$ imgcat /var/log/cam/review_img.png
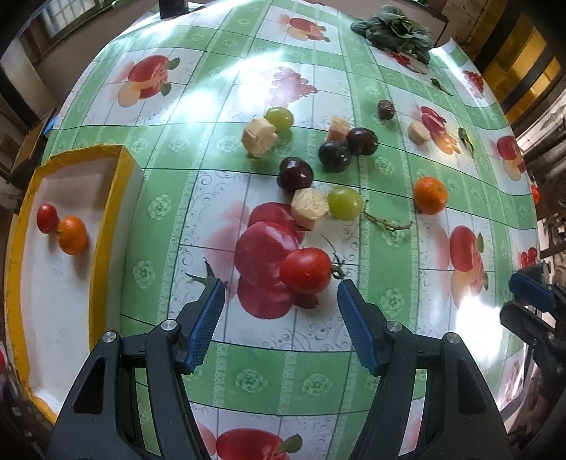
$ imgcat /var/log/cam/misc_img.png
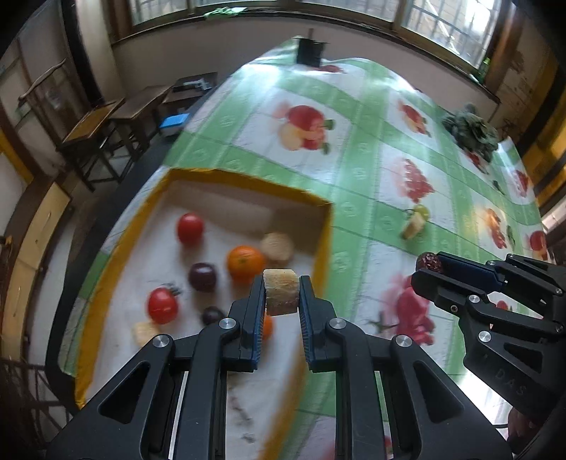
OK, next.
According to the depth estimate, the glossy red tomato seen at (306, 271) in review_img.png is 13.3 centimeters from the camera.
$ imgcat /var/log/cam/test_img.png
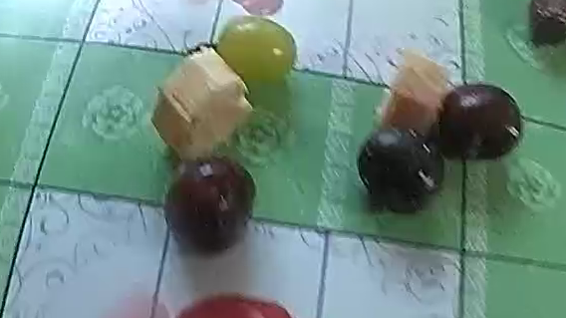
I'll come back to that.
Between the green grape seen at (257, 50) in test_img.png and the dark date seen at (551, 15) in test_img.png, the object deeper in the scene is the dark date.
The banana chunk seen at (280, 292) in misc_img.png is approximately 1.7 centimeters in width.
